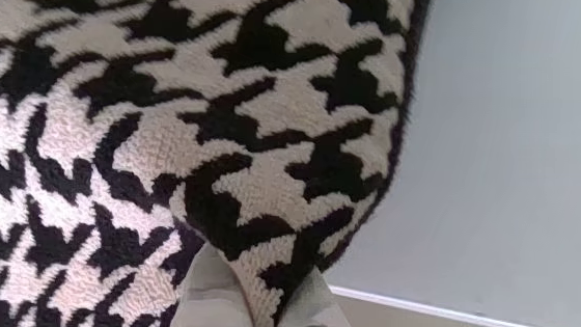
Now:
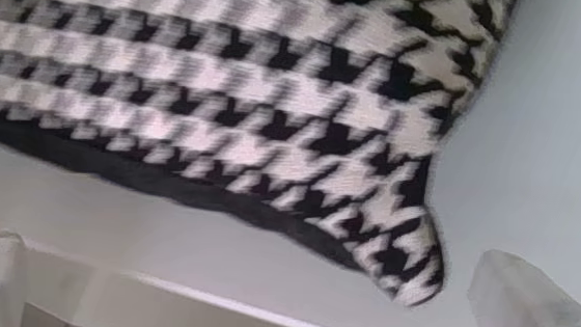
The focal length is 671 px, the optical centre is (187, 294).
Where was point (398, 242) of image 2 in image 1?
moved
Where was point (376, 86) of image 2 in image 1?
moved
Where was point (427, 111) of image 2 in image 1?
moved
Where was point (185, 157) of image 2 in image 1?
moved
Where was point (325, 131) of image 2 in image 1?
moved
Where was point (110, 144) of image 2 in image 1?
moved
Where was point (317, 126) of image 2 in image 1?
moved
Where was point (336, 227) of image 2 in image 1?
moved
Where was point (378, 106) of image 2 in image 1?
moved
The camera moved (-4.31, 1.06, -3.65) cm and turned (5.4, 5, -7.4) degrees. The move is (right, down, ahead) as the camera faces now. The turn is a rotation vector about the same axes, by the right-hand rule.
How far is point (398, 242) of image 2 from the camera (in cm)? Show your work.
Match in image 1: it moved, so can't triangulate
Estimated depth ≈ 19.6 cm
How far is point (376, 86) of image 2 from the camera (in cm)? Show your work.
Match in image 1: it moved, so can't triangulate
Estimated depth ≈ 19.5 cm
